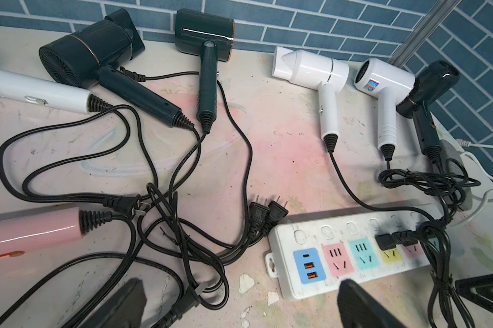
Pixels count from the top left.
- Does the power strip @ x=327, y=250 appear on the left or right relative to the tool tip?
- right
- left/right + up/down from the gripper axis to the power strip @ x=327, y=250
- right 106 millimeters / down 136 millimeters
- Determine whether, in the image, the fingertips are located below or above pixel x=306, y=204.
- below
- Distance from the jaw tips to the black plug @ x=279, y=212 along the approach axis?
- 174 millimeters
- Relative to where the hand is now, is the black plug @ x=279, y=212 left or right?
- right
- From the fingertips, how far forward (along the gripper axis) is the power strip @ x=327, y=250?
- 132 millimeters
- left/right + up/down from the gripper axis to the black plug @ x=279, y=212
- right 50 millimeters / down 115 millimeters
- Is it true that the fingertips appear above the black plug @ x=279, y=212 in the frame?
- no
